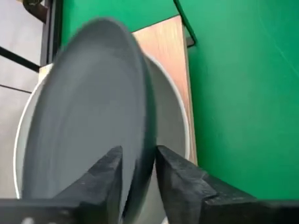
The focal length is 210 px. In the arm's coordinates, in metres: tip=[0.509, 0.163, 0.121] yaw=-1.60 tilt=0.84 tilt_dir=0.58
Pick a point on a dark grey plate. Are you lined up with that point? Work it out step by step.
Dark grey plate: at (93, 113)
Where the gripper would land if lowered vertically: (141, 158)
Gap right in the image ≈ -0.062 m
Gap up in the image ≈ 0.047 m
Image right, in the arm's axes = (cos(yaw), sin(yaw)) = (cos(-1.60), sin(-1.60)) = (-0.029, -1.000)
Image up, in the arm's axes = (-sin(yaw), cos(yaw)) = (1.000, -0.029)
Move = gap right · image right + gap up · image up = -0.062 · (-0.029, -1.000) + 0.047 · (1.000, -0.029) = (0.049, 0.061) m
Target = tip + move = (0.509, 0.163) + (0.049, 0.061) = (0.558, 0.224) m
Distance to move = √(0.049² + 0.061²) = 0.078 m
Lined up (within 0.02 m)? 0.078 ≥ 0.02, so no
